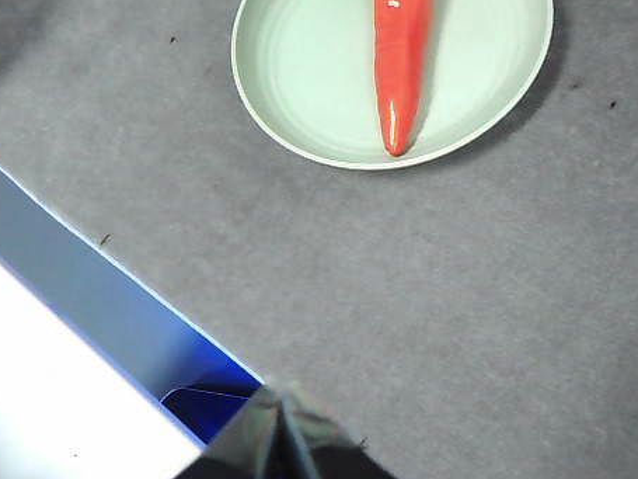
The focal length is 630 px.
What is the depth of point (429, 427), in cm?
34.5
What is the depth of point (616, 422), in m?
0.323
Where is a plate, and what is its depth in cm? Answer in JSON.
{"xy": [303, 25], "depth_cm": 43.3}
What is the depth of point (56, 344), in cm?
40.8
